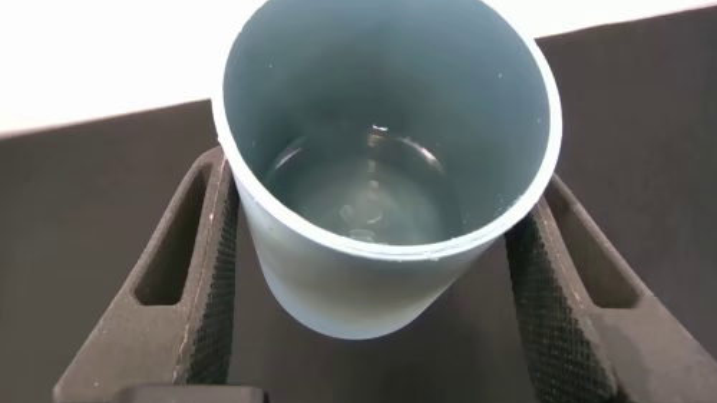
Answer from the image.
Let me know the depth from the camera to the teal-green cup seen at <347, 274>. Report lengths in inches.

3.1 inches

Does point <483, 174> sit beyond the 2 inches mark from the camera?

yes

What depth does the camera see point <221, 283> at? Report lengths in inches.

3.2 inches

